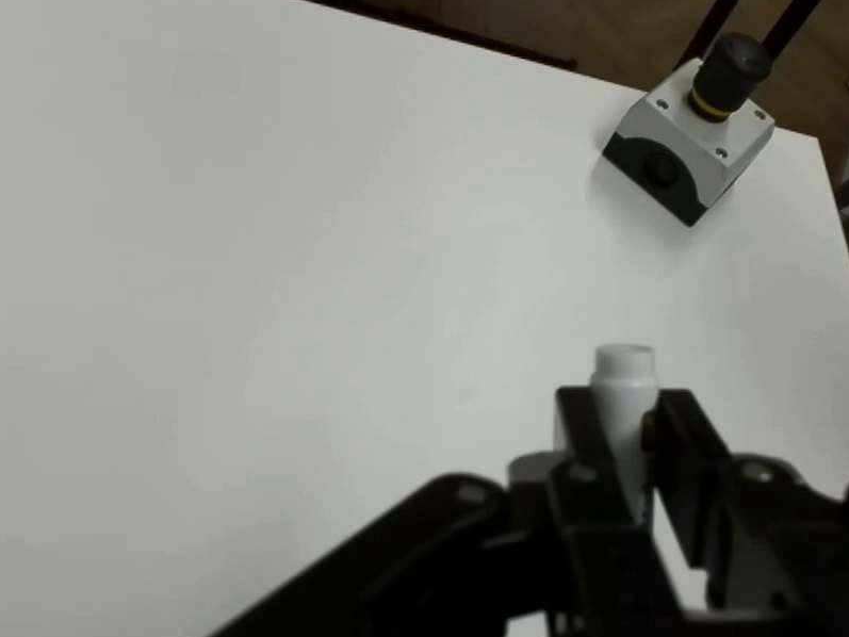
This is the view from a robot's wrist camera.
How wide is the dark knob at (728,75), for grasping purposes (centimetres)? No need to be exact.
3
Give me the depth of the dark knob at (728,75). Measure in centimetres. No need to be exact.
47
